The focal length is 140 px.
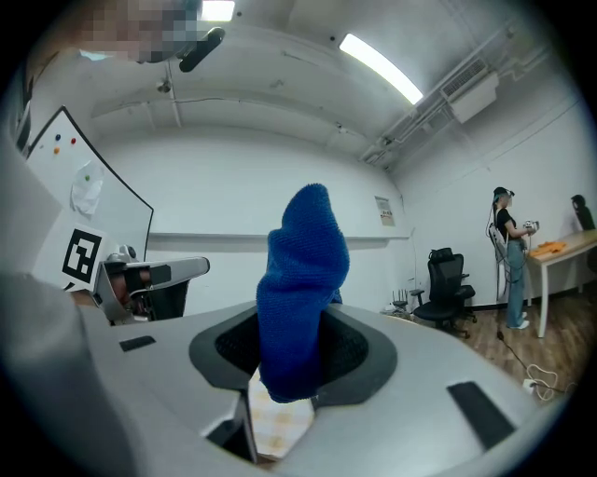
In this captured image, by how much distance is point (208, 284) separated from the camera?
1.207 metres

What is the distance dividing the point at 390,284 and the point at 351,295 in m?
0.839

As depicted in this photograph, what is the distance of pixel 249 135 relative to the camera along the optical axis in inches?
66.75

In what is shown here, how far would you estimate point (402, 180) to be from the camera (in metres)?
2.386

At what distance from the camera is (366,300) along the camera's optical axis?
5.651ft

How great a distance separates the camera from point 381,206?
218.6cm

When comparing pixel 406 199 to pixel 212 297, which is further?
pixel 406 199

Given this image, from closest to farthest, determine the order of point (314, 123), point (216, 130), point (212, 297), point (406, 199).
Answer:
1. point (212, 297)
2. point (216, 130)
3. point (314, 123)
4. point (406, 199)

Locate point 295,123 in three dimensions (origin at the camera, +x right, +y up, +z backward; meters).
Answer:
(-0.002, 1.604, -1.741)

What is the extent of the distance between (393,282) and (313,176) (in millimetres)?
2080

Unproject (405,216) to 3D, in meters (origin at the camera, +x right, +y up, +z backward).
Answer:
(2.204, 0.337, -2.391)

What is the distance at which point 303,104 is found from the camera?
1.577 metres

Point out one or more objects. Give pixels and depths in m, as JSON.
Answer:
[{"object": "notice", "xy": [383, 212], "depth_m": 2.157}]

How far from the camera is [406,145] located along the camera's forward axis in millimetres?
2127

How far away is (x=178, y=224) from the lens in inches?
44.03

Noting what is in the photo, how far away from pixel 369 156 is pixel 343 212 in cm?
151.7

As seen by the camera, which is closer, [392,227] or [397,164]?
[392,227]

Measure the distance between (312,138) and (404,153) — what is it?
1.948 metres
